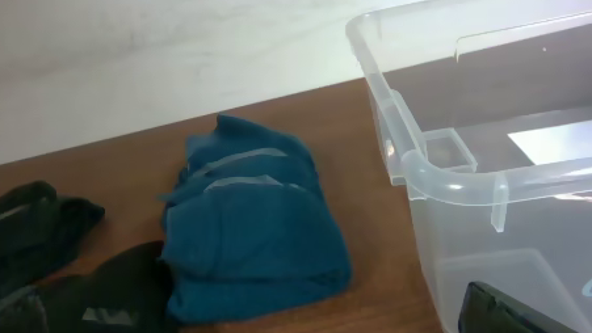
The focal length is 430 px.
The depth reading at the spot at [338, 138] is 49.5 centimetres.
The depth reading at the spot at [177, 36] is 56.8 centimetres.
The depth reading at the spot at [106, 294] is 27.5 centimetres.
